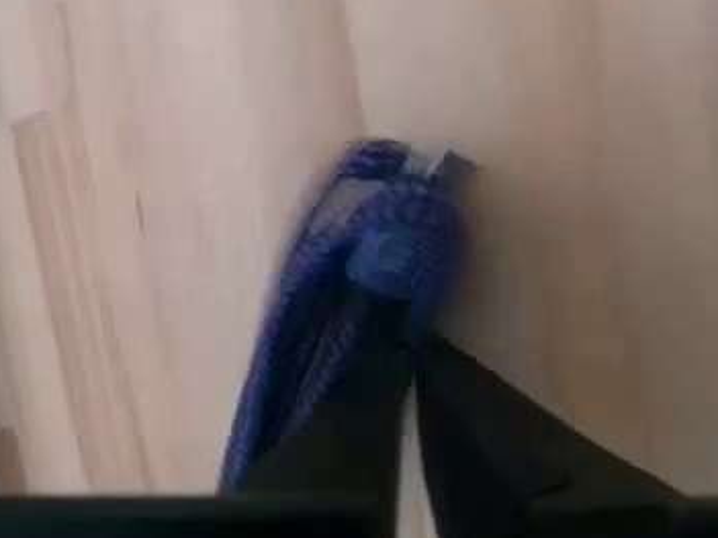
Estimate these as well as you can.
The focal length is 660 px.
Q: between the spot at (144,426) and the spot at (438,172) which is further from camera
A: As for the spot at (144,426) and the spot at (438,172), the farther away is the spot at (144,426).
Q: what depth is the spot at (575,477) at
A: By my estimate, the spot at (575,477) is 62mm from the camera.
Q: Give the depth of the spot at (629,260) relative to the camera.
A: Seen from the camera, the spot at (629,260) lies at a depth of 87mm.
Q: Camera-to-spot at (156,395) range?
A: The depth of the spot at (156,395) is 134mm.
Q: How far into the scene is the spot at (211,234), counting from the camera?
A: In this image, the depth of the spot at (211,234) is roughly 120mm.
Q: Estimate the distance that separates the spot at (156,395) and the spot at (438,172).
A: The distance from the spot at (156,395) to the spot at (438,172) is 76mm.
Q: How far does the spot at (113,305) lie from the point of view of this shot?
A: Looking through the camera, the spot at (113,305) is about 136mm away.
